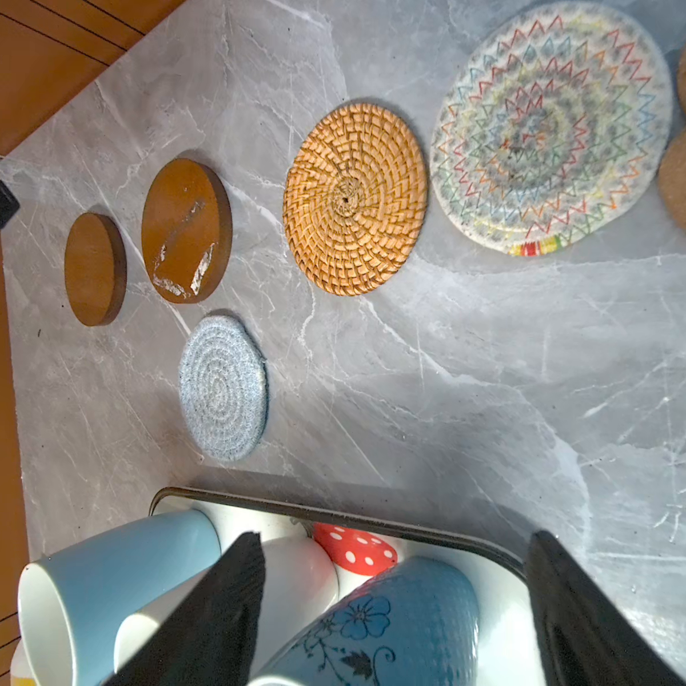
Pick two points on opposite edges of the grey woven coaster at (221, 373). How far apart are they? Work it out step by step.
Physical size ≈ 11.0 cm
Edge pixels: (223, 315), (223, 460)
Size in the image = 460 - 315 = 145 px
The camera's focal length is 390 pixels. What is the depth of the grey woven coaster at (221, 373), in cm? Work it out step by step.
Depth = focal length * physical size / size in the image = 390 * 11.0 / 145 = 29.6 cm
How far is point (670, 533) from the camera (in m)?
0.17
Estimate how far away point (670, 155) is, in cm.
15.6
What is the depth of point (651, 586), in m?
0.17
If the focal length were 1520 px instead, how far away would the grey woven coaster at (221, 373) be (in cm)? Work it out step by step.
Depth = focal length * physical size / size in the image = 1520 * 11.0 / 145 = 115.3 cm
